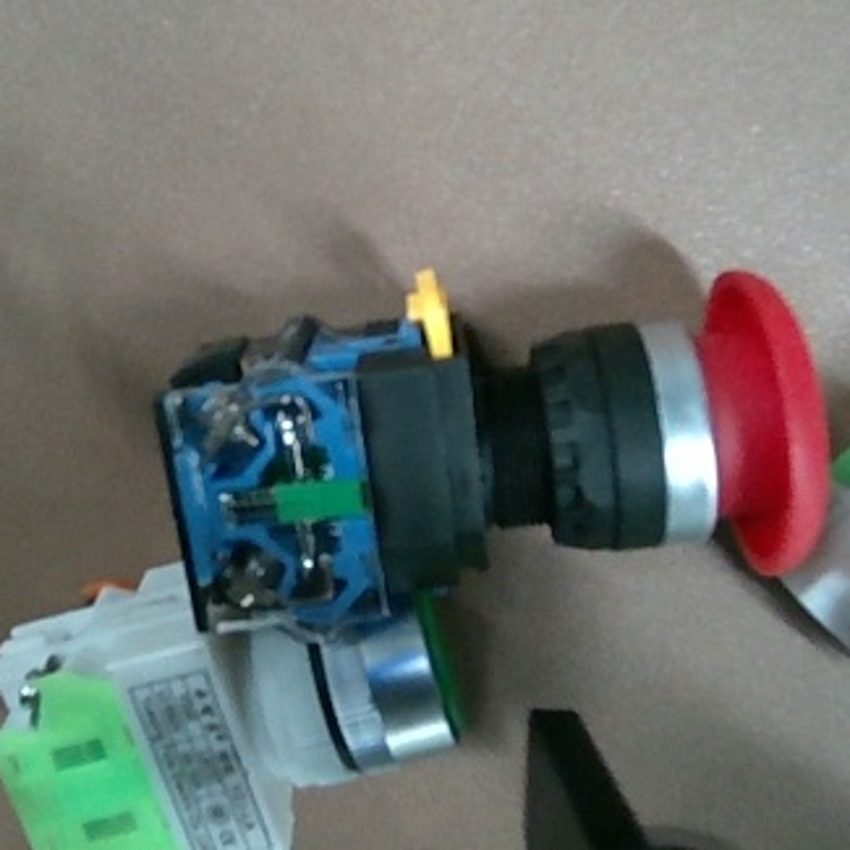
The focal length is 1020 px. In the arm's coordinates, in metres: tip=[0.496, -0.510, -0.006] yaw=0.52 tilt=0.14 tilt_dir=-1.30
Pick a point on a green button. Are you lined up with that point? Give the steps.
Green button: pixel (228, 736)
Going straight down, the gripper lands at: (250, 773)
Error right in the image ≈ 0.001 m
Error up in the image ≈ 0.025 m
Image right, in the arm's axes = (cos(yaw), sin(yaw)) = (cos(0.52), sin(0.52)) = (0.868, 0.497)
Image up, in the arm's axes = (-sin(yaw), cos(yaw)) = (-0.497, 0.868)
Move = error right × image right + error up × image up = 0.001 × (0.868, 0.497) + 0.025 × (-0.497, 0.868) = (-0.012, 0.022) m
New position = tip + move = (0.496, -0.510) + (-0.012, 0.022) = (0.484, -0.488) m
Distance to move = √((-0.012)² + 0.022²) = 0.025 m
Lined up (within 0.02 m)? 0.025 ≥ 0.02, so no
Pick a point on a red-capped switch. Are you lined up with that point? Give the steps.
Red-capped switch: pixel (513, 461)
Going straight down, the gripper lands at: (250, 773)
Error right in the image ≈ 0.037 m
Error up in the image ≈ 0.061 m
Image right, in the arm's axes = (cos(yaw), sin(yaw)) = (cos(0.52), sin(0.52)) = (0.868, 0.497)
Image up, in the arm's axes = (-sin(yaw), cos(yaw)) = (-0.497, 0.868)
Move = error right × image right + error up × image up = 0.037 × (0.868, 0.497) + 0.061 × (-0.497, 0.868) = (0.002, 0.071) m
New position = tip + move = (0.496, -0.510) + (0.002, 0.071) = (0.498, -0.439) m
Distance to move = √(0.002² + 0.071²) = 0.071 m
Lined up (within 0.02 m)? 0.071 ≥ 0.02, so no
